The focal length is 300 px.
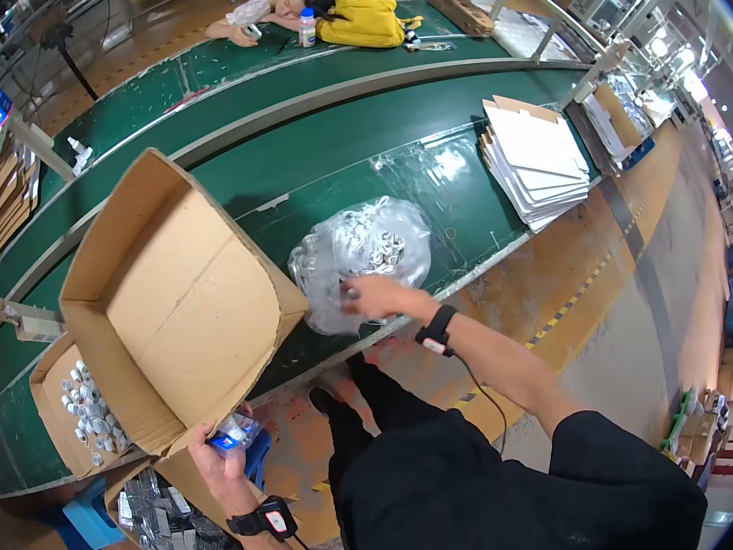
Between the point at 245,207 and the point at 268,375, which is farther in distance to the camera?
the point at 245,207

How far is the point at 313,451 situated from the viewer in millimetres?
1198

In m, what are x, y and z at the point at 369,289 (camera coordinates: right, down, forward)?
(0.005, 0.024, 0.483)

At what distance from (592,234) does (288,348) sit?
2.42 meters

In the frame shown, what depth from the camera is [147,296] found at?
0.51 metres

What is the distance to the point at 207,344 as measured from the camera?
50.5cm

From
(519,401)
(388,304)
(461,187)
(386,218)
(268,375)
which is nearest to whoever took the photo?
(519,401)

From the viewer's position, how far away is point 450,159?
31.54 inches

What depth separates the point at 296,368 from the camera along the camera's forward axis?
63.4cm

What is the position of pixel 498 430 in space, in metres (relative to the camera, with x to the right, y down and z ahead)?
(0.744, 0.863, 1.377)

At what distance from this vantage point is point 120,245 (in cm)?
50.2

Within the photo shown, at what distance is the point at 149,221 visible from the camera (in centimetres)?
52.0

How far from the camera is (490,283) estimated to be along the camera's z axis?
5.250 ft

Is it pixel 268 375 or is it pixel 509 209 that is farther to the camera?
pixel 509 209

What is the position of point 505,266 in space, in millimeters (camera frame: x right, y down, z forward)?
(836, -49, 1654)

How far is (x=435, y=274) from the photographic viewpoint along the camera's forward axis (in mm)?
725

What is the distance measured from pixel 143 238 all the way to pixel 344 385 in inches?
40.75

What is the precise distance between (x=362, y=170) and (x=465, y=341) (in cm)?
53.5

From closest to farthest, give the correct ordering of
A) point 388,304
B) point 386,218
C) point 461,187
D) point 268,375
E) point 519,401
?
point 519,401, point 388,304, point 268,375, point 386,218, point 461,187

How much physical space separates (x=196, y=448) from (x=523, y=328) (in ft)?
5.67

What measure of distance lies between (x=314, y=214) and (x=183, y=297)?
36.3 centimetres

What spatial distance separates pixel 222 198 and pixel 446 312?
0.61 meters

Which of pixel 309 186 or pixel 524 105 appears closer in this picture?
pixel 309 186
